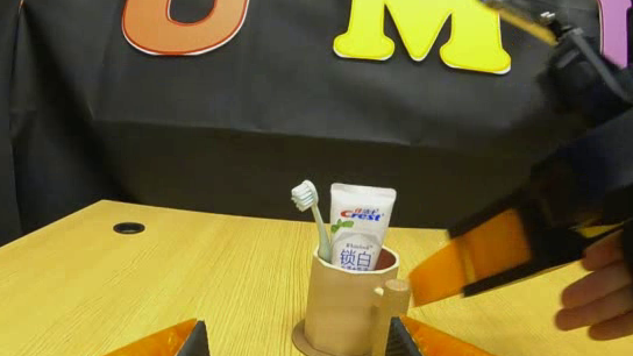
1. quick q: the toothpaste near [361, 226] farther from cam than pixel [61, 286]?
no
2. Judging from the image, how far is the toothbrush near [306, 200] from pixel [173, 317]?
about 19 centimetres
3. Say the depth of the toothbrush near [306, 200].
about 26 centimetres
